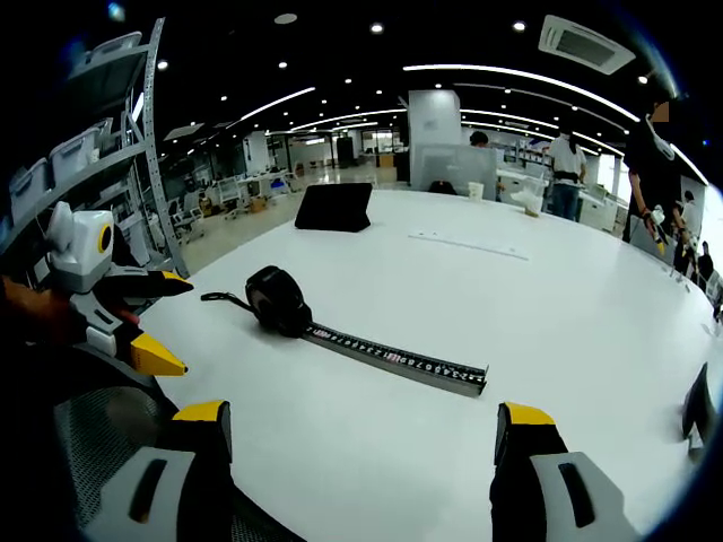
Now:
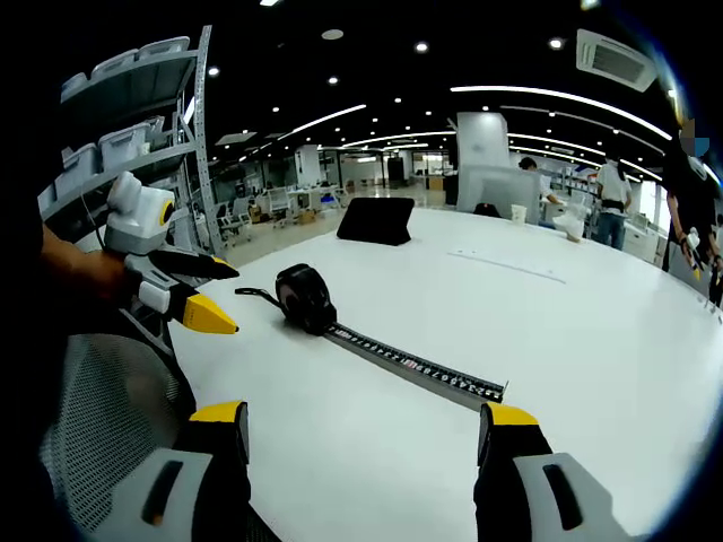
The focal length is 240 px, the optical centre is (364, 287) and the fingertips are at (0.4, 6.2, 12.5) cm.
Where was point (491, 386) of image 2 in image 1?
[474, 371]
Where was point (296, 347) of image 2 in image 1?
[274, 350]
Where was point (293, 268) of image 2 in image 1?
[262, 271]
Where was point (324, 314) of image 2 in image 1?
[299, 315]
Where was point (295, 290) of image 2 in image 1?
[267, 295]
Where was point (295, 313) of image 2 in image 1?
[268, 316]
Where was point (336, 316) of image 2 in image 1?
[311, 316]
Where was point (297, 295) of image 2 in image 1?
[270, 299]
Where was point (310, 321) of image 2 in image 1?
[284, 323]
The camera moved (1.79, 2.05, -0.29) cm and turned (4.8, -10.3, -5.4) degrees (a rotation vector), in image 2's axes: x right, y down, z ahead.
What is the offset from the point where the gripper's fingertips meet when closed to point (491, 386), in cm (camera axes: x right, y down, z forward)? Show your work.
Same point in image 1: (474, 371)
Lens distortion: too large to triangulate
Depth by eye ≈ 19.1 cm
Right of the camera ≈ 12.1 cm
Down from the camera ≈ 9.4 cm
From the fingertips = (right, down, depth) − fingertips = (12.1, 9.4, 19.1) − (0.4, 6.2, 12.5) = (11.7, 3.2, 6.6) cm
Would closing now pinch that exact spot? no
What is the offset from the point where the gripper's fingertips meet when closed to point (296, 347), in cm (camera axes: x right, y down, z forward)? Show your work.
Same point in image 1: (274, 350)
Lens distortion: too large to triangulate
Depth by eye ≈ 28.3 cm
Right of the camera ≈ -8.4 cm
Down from the camera ≈ 7.4 cm
From the fingertips = (right, down, depth) − fingertips = (-8.4, 7.4, 28.3) − (0.4, 6.2, 12.5) = (-8.8, 1.2, 15.8) cm
Would closing now pinch that exact spot? no
